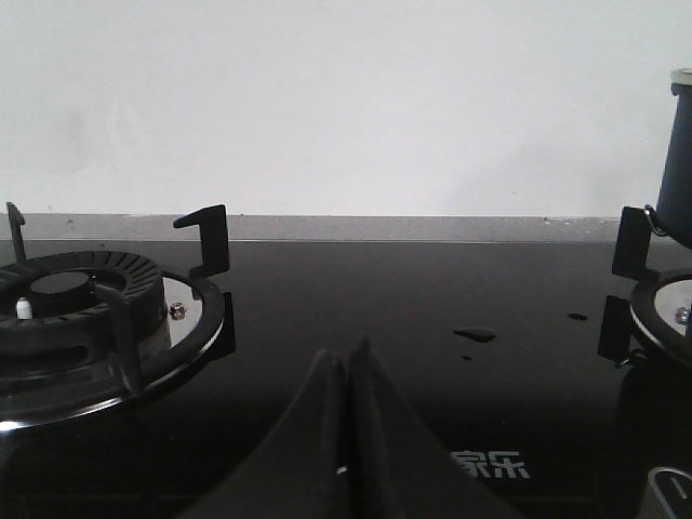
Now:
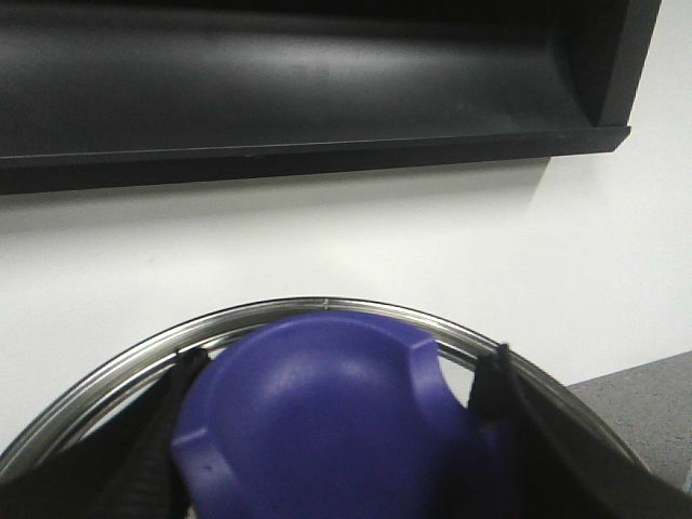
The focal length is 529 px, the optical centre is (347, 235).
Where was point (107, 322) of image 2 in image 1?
[420, 29]
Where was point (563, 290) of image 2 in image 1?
out of view
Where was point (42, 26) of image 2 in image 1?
out of view
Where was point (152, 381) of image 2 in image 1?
out of view
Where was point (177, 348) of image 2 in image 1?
out of view
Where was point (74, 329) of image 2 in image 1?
[396, 30]
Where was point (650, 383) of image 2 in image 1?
out of view
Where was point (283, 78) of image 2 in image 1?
out of view
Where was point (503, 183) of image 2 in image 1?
out of view
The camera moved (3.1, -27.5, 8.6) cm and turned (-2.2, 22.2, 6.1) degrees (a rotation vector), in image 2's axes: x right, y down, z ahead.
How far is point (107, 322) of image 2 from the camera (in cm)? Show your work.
Match in image 1: (420, 29)
Lens distortion: small
Without the rotation = (420, 29) rotated by (2.2, -22.2, -6.1) degrees = (187, 3)
Parallax in y = 3 - 322 = -319 px
Pixels from centre = 3 - 235 = -232 px
Depth = (focal length × move down - pixels from centre × move ahead) / parallax = (529 × (-27.5) - (-232) × 8.6) / (-319) = (-14547.5 - (-1995.2)) / (-319) = -12552.3 / (-319) = 39.3 cm
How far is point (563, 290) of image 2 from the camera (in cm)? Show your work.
Match in image 1: out of view, so can't triangulate
Estimated depth ≈ 58.1 cm
